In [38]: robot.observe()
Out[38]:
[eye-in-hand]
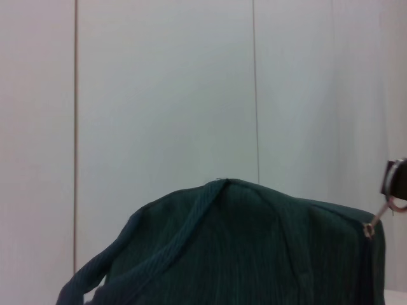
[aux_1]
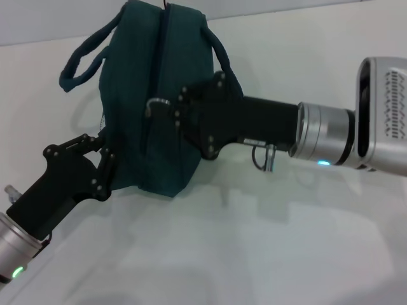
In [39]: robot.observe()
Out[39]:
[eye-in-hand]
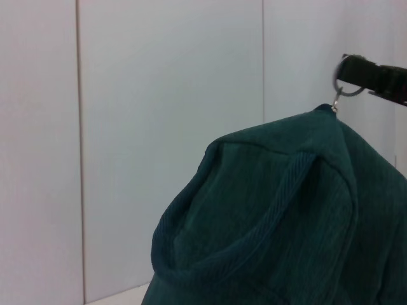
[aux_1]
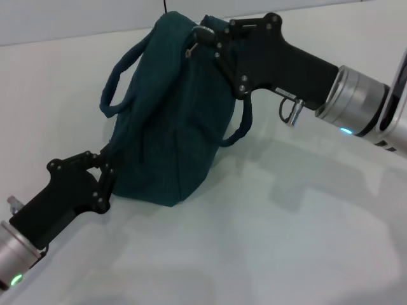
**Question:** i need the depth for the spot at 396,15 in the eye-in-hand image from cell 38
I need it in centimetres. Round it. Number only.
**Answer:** 136

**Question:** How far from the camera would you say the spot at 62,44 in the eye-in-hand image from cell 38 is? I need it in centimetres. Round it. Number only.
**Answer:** 46

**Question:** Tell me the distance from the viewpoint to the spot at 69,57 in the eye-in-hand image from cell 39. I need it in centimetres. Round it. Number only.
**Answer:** 45

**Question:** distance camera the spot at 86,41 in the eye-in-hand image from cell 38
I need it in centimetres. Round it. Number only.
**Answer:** 48

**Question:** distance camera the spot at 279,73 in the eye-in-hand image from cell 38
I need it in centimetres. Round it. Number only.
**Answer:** 79

